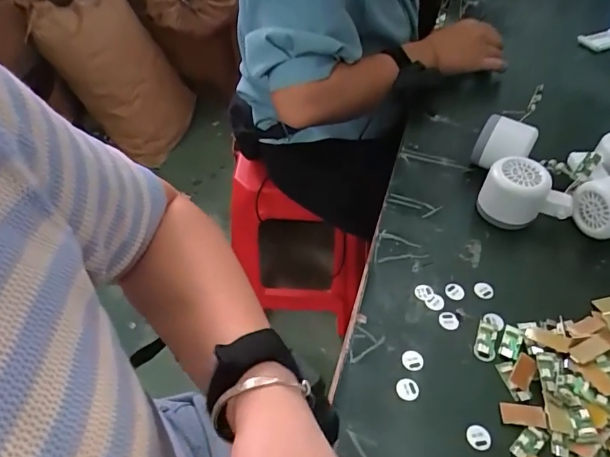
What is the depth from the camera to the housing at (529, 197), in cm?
46.3
